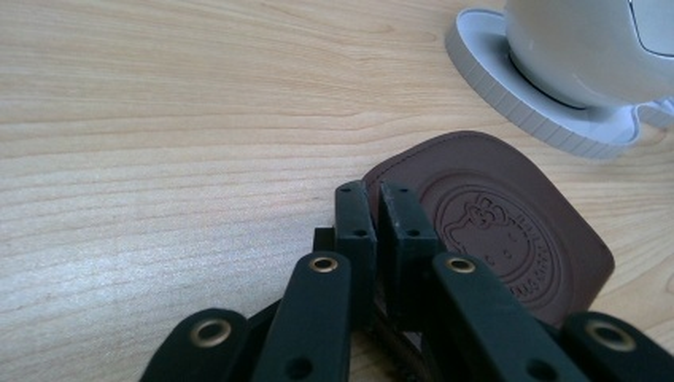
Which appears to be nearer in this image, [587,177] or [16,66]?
[16,66]

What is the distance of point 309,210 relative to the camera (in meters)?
0.136

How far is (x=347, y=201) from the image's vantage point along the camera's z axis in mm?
93

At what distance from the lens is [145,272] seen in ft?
0.339

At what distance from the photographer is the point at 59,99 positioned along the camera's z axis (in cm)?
12.7

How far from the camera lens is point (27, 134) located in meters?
0.115

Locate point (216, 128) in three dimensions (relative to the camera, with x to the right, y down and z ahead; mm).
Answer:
(-51, -27, 145)

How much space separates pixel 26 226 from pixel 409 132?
0.535ft

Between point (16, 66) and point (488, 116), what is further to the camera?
point (488, 116)

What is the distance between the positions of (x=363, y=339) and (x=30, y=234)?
10.0cm

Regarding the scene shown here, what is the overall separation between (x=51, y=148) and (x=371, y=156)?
0.406ft

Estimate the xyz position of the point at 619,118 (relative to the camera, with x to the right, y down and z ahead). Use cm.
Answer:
(22.3, -5.8, 27.0)

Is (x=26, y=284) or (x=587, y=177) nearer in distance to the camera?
(x=26, y=284)

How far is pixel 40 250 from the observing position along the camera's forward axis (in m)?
0.097

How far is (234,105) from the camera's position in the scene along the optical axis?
0.155 metres

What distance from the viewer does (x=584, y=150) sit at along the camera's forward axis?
23.5 centimetres

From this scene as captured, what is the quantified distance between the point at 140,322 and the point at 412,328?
7.4 cm
